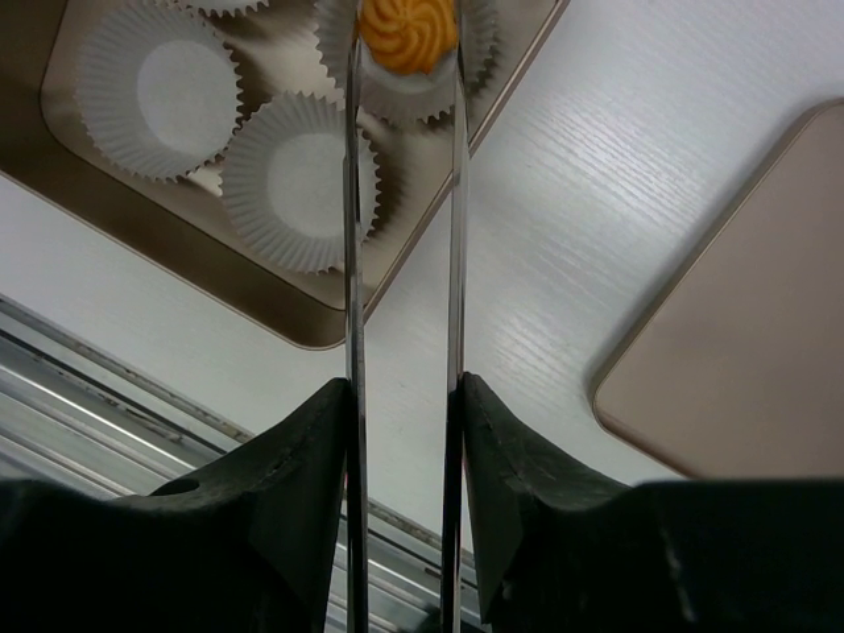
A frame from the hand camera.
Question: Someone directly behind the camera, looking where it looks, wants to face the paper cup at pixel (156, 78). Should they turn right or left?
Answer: Left

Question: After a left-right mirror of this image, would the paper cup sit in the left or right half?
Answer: Right

